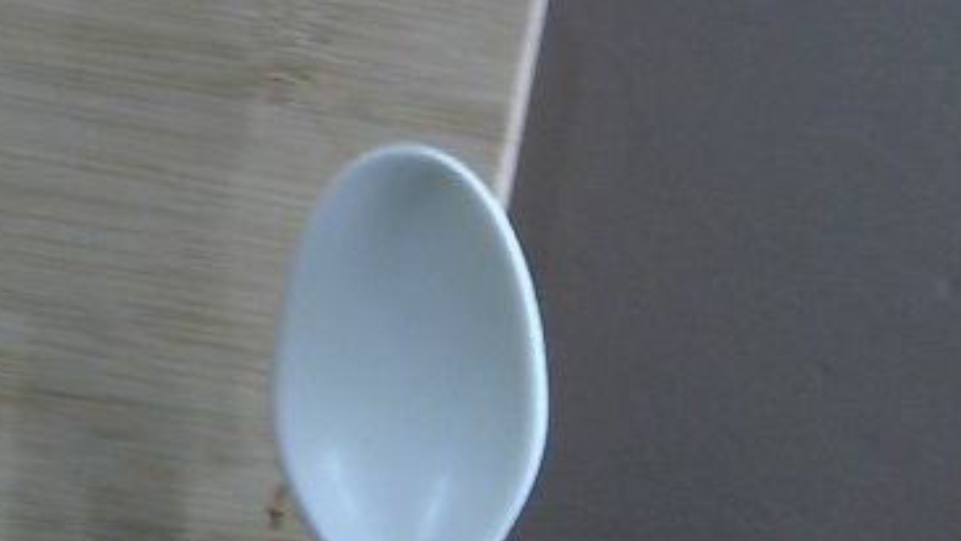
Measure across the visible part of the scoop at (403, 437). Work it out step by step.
True size ≈ 3.4 cm
Endpoints: (278, 437), (544, 437)
Apparent size = 544 - 278 = 266 px
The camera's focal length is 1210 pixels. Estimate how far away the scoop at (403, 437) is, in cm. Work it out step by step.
Depth = focal length · true size / apparent size = 1210 · 3.4 / 266 = 15.5 cm
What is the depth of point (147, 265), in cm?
21.1
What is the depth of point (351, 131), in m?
0.213
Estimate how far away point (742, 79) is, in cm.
23.3
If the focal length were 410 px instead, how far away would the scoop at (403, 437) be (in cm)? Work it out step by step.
Depth = focal length · true size / apparent size = 410 · 3.4 / 266 = 5.2 cm
